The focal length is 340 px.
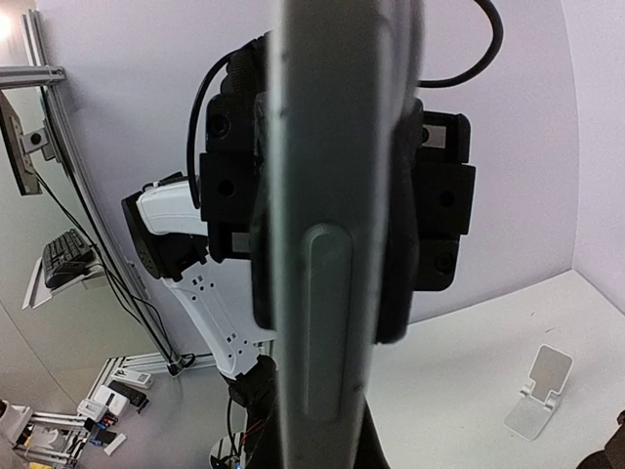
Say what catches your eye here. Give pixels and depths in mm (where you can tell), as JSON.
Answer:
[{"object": "long side button", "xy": [337, 244]}, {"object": "white folding stand", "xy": [536, 394], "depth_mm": 407}]

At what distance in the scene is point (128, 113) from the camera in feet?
1.790

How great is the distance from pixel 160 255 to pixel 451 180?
15.10 inches

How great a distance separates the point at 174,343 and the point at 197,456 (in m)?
0.314

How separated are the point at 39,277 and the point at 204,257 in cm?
51.8

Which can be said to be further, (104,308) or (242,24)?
(104,308)

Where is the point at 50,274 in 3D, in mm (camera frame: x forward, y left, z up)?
(534, 510, -78)

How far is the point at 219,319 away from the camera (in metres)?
0.471

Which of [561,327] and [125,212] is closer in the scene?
[125,212]

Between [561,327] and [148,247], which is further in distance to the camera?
[561,327]

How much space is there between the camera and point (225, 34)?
19.72 inches

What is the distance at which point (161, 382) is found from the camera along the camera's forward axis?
0.734 m

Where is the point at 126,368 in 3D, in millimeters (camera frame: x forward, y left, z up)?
(791, 497, -371)

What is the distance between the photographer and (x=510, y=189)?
61.7 cm

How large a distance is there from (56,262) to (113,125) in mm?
365

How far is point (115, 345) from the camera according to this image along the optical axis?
1101mm

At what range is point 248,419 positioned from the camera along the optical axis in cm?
56.4

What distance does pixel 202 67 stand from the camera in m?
0.522
